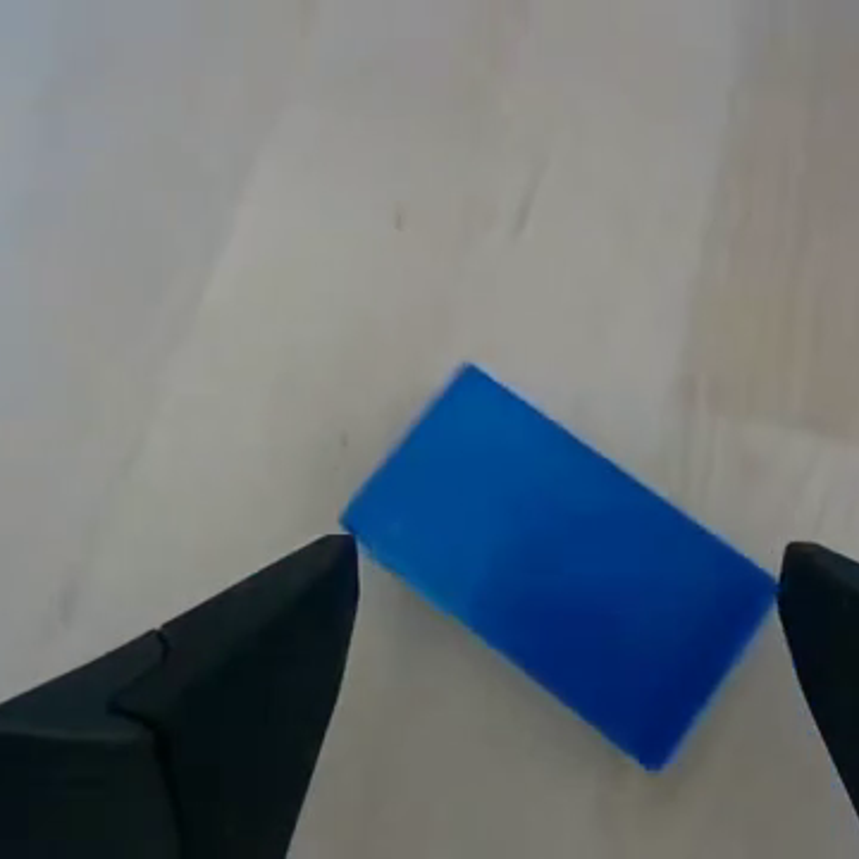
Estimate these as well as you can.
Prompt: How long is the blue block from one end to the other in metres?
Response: 0.060

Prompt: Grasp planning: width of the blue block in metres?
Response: 0.034

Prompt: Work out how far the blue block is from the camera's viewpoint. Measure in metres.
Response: 0.120

